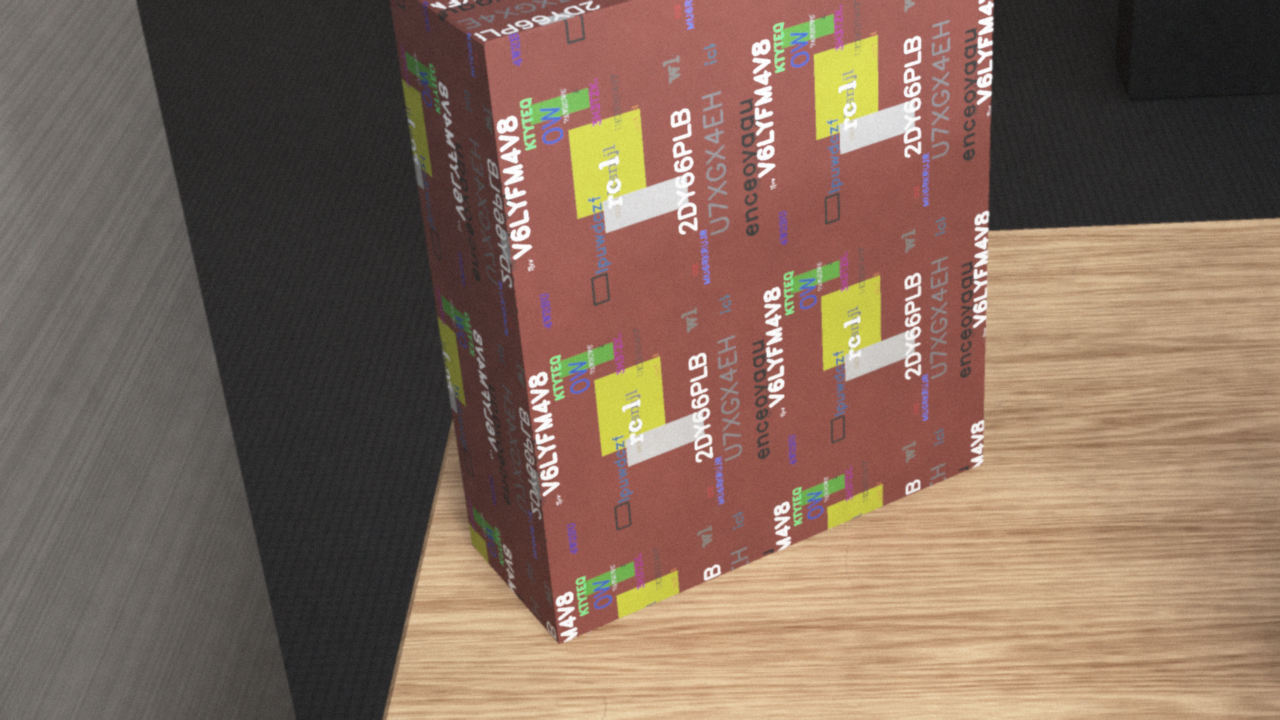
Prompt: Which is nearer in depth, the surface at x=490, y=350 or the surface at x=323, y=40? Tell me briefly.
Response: The surface at x=490, y=350, by the look of it.

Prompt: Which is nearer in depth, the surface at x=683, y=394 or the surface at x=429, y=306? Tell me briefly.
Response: The surface at x=683, y=394, by the look of it.

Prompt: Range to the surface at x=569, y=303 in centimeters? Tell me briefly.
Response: 56.8cm.

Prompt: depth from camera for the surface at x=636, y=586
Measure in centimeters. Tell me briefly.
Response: Roughly 63.1cm from the viewpoint.

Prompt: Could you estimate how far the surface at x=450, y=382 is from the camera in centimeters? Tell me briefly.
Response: That's 63.6cm.

